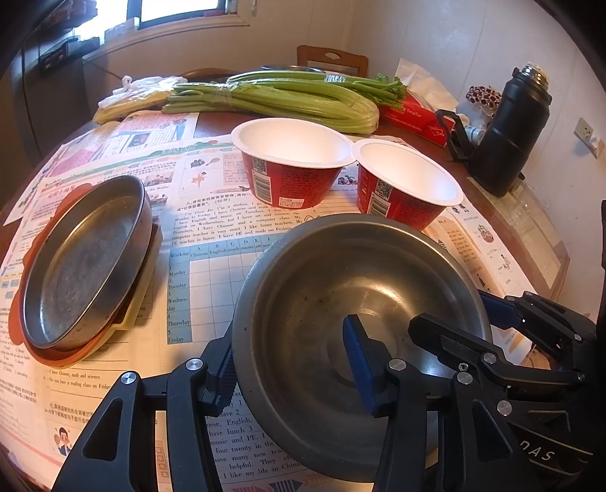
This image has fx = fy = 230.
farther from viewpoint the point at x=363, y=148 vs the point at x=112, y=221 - The point at x=363, y=148.
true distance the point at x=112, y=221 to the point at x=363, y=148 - 220 millimeters.
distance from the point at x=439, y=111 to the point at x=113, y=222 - 507 millimeters.
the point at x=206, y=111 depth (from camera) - 345 millimeters.
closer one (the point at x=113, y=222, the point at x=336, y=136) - The point at x=113, y=222.
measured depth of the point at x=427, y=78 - 330 millimeters.
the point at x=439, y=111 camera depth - 314 millimeters.
